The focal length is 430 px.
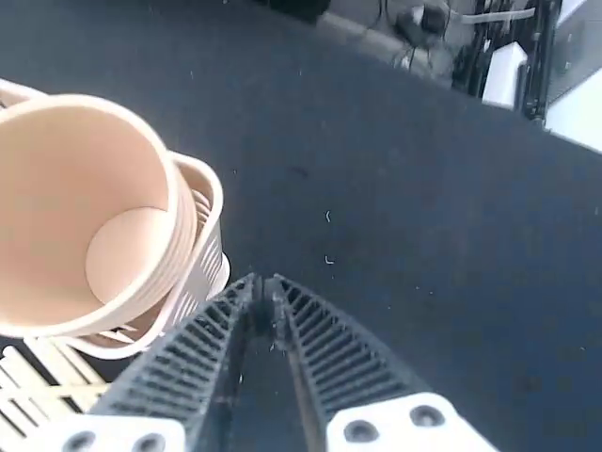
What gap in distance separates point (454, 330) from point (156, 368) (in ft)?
0.911

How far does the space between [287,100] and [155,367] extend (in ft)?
0.956

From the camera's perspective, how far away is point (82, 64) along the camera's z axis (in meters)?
0.332

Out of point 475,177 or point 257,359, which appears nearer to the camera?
point 257,359

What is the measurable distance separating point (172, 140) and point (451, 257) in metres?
0.235

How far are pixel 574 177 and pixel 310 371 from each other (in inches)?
14.83

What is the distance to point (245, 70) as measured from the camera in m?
0.353

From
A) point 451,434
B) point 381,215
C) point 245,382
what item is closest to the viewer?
point 451,434

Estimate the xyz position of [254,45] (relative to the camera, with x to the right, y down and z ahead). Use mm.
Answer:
(-35, -147, 360)

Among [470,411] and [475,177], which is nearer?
[470,411]

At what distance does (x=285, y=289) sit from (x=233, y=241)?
7.49 inches

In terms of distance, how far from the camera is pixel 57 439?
0.235 ft

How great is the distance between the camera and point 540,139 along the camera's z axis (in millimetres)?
379

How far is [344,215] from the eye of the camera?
331mm

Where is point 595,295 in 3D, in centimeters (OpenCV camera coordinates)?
(24.3, 6.1, 34.6)

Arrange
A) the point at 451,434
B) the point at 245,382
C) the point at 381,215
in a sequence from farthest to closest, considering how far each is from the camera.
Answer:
the point at 381,215, the point at 245,382, the point at 451,434

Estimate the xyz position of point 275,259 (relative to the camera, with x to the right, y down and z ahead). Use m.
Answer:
(-0.015, 0.029, 0.313)

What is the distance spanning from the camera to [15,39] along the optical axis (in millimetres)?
329

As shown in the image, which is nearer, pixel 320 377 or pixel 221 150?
pixel 320 377

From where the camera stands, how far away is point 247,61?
0.355 m

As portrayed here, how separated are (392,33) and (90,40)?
691 mm

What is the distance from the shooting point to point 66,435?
0.072 m

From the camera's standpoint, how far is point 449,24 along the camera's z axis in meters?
0.900
